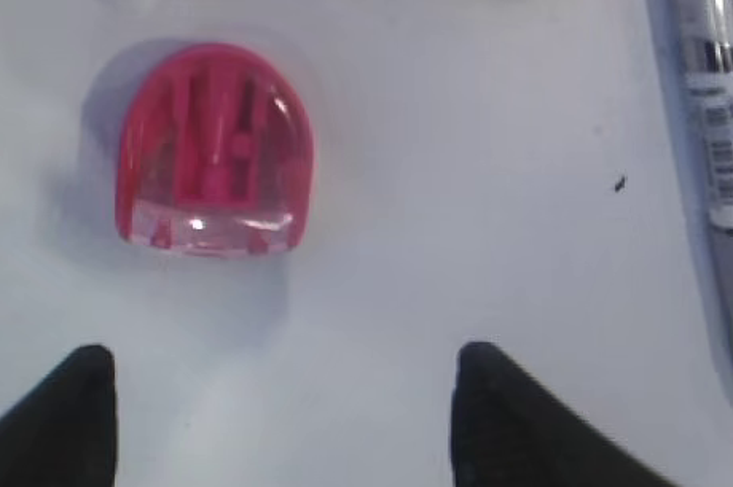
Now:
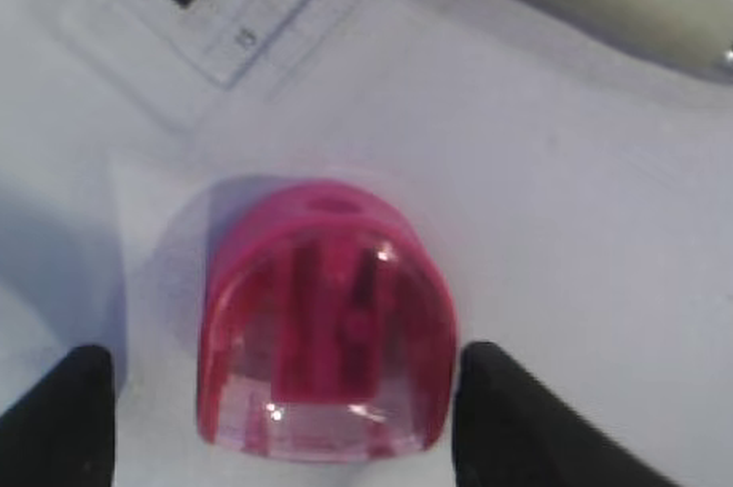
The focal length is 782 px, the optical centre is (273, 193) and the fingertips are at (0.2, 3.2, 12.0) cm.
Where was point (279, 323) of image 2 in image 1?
[178, 142]
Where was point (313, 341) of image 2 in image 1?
[204, 157]
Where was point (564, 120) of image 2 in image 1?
[398, 1]
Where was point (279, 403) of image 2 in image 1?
[179, 209]
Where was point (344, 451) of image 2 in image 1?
[230, 247]
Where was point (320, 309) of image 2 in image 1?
[210, 130]
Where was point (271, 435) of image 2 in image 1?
[174, 234]
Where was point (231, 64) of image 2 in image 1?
out of view
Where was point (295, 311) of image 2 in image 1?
[191, 132]
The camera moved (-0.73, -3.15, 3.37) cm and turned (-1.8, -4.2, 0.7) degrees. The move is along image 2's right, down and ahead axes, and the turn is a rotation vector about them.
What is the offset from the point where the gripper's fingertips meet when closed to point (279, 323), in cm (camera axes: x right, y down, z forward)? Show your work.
Match in image 1: (178, 142)
Lens distortion: small
Corrected for the turn = (178, 142) rotated by (1.8, 4.2, -0.7) degrees = (235, 118)
Parallax in y = 118 - 323 = -205 px
Pixels from centre = 118 - 193 = -75 px
Depth = (focal length × move down - pixels from centre × move ahead) / parallax = (782 × (-3.15) - (-75) × 3.37) / (-205) = (-2463.3 - (-252.75)) / (-205) = -2210.55 / (-205) = 10.8 cm
Right of the camera = (x - centre x) × depth / focal length = (279 - 273) × 10.8 / 782 = 0.1 cm
Down from the camera = (y - centre y) × depth / focal length = (323 - 193) × 10.8 / 782 = 1.8 cm
Offset = (right, down, depth) - fingertips = (0.1, 1.8, 10.8) - (0.2, 3.2, 12.0) = (-0.1, -1.4, -1.2) cm
Between the fingers? maybe
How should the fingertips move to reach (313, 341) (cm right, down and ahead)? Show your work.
Match in image 1: (204, 157)
Lens distortion: small
Corrected for the turn = (204, 157) rotated by (1.8, 4.2, -0.7) degrees = (261, 133)
Parallax in y = 133 - 341 = -208 px
Pixels from centre = 133 - 193 = -60 px
Depth = (focal length × move down - pixels from centre × move ahead) / parallax = (782 × (-3.15) - (-60) × 3.37) / (-208) = (-2463.3 - (-202.2)) / (-208) = -2261.1 / (-208) = 10.9 cm
Right of the camera = (x - centre x) × depth / focal length = (313 - 273) × 10.9 / 782 = 0.6 cm
Down from the camera = (y - centre y) × depth / focal length = (341 - 193) × 10.9 / 782 = 2.1 cm
Offset = (right, down, depth) - fingertips = (0.6, 2.1, 10.9) - (0.2, 3.2, 12.0) = (0.4, -1.1, -1.1) cm
Between the fingers? maybe
